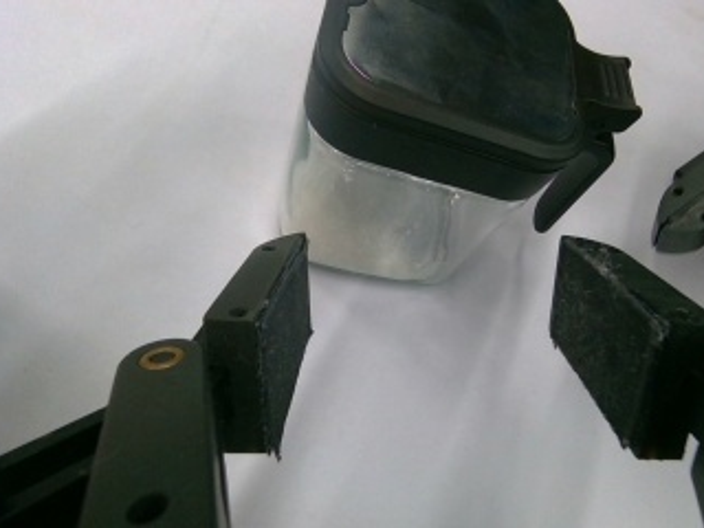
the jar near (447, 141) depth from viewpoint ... 4.6 inches
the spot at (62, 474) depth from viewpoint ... 2.6 inches
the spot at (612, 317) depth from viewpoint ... 3.2 inches
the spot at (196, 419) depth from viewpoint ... 2.4 inches
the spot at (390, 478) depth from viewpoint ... 6.2 inches
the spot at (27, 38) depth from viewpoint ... 7.8 inches
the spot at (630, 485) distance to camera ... 6.9 inches
